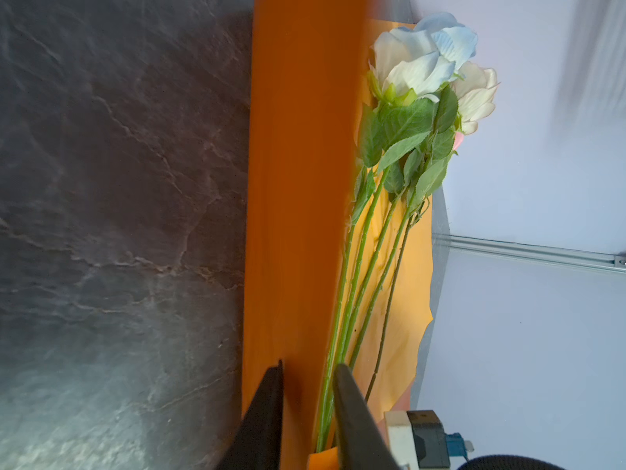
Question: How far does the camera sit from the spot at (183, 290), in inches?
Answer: 5.2

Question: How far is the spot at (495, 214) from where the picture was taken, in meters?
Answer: 0.681

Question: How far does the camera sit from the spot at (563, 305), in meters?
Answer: 0.684

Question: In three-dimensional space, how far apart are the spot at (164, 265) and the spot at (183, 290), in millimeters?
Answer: 17

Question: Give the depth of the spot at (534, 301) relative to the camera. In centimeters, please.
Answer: 71.0

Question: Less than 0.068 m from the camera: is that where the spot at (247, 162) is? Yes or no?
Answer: No

